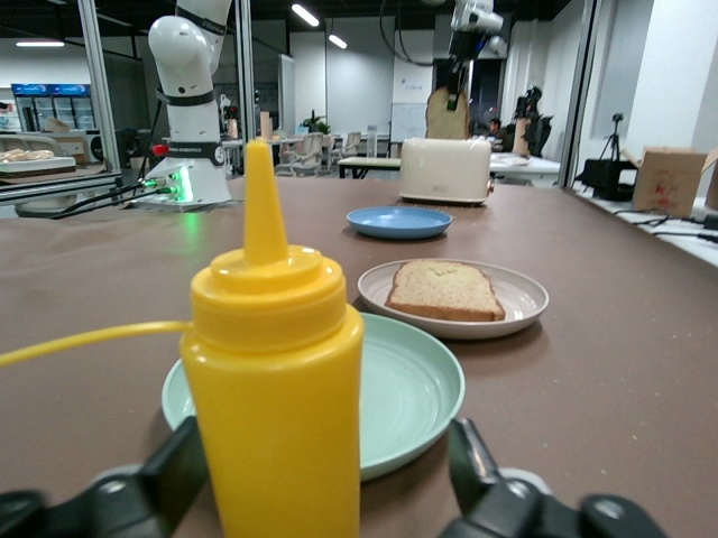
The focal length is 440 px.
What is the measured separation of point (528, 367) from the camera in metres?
0.358

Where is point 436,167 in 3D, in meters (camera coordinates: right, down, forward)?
(0.189, -0.261, 1.096)

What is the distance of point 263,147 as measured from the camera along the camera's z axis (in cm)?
10.2

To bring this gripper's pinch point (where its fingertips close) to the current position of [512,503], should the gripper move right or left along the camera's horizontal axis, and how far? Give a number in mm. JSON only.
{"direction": "right", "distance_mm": 46}

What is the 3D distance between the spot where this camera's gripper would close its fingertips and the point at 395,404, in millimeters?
139

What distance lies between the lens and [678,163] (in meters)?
1.054

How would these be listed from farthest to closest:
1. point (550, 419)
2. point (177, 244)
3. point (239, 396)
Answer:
point (177, 244)
point (550, 419)
point (239, 396)

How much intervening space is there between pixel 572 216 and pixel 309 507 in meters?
1.044

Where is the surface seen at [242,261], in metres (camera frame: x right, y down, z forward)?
(-0.028, -0.002, 0.103)

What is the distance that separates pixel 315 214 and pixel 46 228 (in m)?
0.514

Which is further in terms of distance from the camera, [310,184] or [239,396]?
[310,184]

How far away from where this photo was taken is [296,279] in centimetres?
9.5

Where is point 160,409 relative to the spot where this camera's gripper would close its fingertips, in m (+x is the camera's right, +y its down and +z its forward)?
(-0.126, 0.035, 0.130)

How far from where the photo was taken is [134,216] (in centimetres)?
90.1

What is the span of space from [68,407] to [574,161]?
5.194 feet

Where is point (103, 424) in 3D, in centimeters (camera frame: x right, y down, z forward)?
(-16.7, 9.9, 27.9)

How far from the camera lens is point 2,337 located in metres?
0.387

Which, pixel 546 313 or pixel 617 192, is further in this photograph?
pixel 617 192

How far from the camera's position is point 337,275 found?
102 mm

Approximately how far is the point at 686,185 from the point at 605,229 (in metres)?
0.357

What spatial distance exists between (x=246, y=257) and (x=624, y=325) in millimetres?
453

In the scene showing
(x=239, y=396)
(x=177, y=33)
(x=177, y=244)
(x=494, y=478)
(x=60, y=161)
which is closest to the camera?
(x=239, y=396)

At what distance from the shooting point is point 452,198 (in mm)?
1105

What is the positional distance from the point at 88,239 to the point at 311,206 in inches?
19.11

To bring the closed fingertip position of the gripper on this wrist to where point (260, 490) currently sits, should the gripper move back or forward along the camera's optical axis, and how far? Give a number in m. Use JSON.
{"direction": "back", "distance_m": 0.063}

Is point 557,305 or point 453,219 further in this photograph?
point 453,219

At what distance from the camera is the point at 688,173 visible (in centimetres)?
104.6
